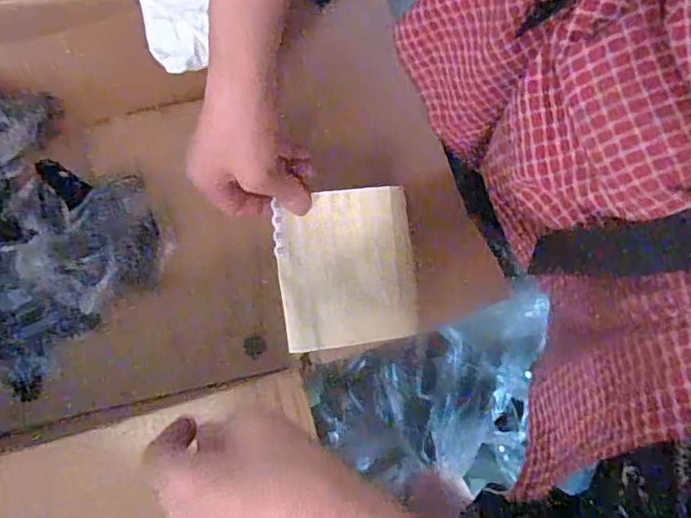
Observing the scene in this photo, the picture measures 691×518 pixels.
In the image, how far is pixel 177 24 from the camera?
0.53 meters

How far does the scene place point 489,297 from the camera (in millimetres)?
529

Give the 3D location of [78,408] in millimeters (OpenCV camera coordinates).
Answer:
(-305, 171, 671)

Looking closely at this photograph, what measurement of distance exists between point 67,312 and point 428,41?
0.51 meters

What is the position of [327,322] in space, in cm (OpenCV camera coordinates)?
(-1.5, 5.0, 46.4)

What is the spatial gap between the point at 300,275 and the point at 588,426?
0.751ft

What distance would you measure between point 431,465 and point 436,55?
42.1cm

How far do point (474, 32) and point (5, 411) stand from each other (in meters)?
0.62

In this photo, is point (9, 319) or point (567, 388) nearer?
point (567, 388)

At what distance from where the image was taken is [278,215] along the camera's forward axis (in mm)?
454

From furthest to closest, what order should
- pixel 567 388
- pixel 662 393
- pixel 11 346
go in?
1. pixel 11 346
2. pixel 567 388
3. pixel 662 393

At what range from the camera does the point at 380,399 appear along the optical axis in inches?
26.68

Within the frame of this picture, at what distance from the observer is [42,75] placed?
688mm

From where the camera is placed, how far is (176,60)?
0.53 metres

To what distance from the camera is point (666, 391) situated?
12.40 inches

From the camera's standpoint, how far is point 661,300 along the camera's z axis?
1.102 ft

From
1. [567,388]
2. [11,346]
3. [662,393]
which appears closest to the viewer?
[662,393]

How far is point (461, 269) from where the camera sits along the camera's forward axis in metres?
0.53

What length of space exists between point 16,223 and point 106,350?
0.587 ft

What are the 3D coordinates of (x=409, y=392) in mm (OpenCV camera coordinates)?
(73, 151, 670)

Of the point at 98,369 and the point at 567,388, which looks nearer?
the point at 567,388

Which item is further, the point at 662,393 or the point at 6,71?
the point at 6,71

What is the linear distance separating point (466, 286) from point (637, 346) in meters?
0.20
